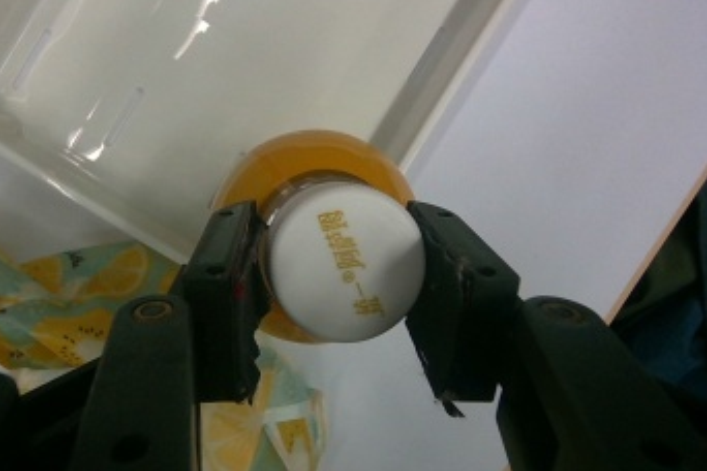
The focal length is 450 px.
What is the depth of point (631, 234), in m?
0.261
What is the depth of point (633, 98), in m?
0.254
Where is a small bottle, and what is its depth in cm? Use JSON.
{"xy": [335, 281], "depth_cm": 9.0}
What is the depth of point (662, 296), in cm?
35.7
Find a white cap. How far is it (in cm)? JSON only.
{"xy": [346, 242], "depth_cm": 8.9}
